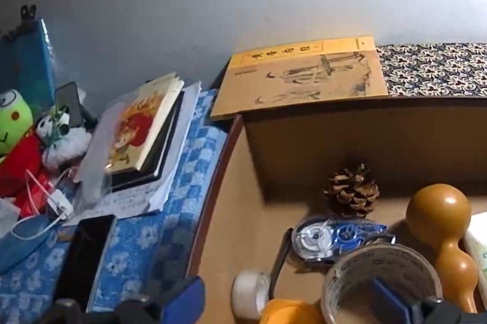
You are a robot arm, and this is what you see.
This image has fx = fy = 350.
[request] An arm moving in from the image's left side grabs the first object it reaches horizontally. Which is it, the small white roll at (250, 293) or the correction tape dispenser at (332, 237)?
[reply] the small white roll
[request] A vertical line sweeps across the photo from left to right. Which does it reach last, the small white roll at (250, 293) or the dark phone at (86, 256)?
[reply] the small white roll
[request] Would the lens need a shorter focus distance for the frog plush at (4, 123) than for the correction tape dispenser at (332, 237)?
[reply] no
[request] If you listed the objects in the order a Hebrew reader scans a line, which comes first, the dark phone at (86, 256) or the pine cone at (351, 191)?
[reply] the pine cone
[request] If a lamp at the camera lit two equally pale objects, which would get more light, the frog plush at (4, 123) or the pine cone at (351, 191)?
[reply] the pine cone
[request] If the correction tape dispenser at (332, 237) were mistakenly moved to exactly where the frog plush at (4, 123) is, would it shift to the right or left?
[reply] left
